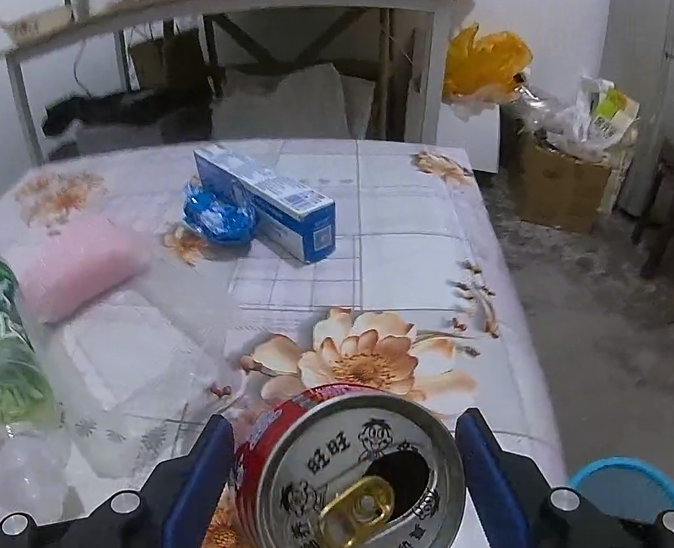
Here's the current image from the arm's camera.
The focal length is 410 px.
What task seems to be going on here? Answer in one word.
Grasping
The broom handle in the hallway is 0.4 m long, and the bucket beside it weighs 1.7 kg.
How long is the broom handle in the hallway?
The broom handle is 0.4 m long.
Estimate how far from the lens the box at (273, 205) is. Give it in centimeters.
32.1 centimetres.
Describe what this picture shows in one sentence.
A gripper is around an opened drink can at a table with a floral cover, with a box, a crumpled wrapper and plastic packaging nearby.
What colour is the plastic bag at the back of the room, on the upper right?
The bag is yellow-orange.
